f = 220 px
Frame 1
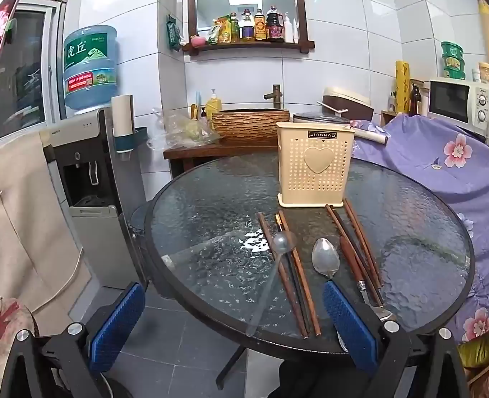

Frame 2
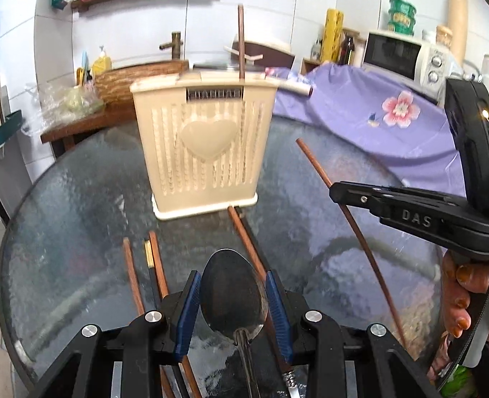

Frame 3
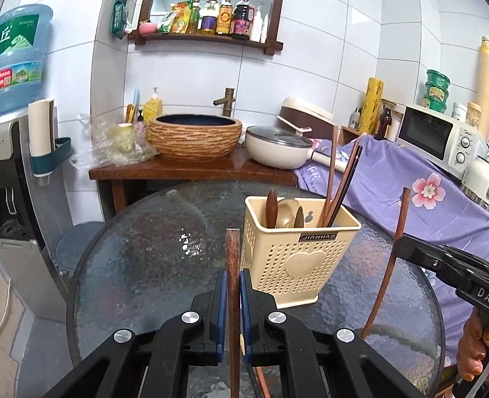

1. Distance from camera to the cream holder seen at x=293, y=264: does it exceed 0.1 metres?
Yes.
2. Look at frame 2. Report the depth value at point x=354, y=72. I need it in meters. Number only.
0.813
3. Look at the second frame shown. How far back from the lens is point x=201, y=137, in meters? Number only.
0.205
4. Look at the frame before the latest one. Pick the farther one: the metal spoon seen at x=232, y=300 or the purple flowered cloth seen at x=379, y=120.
purple flowered cloth
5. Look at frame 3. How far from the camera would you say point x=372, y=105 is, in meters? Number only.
1.041
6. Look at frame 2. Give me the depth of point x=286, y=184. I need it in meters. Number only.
0.336
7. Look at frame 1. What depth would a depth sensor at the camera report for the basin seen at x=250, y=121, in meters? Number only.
0.906
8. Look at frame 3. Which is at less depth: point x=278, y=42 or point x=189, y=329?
point x=189, y=329
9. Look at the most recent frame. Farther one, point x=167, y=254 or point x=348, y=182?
point x=167, y=254
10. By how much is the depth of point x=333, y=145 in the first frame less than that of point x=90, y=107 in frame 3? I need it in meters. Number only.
0.241
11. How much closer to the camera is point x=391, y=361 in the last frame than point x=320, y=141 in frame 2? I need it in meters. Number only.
0.299
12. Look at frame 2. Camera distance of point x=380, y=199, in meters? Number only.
0.129
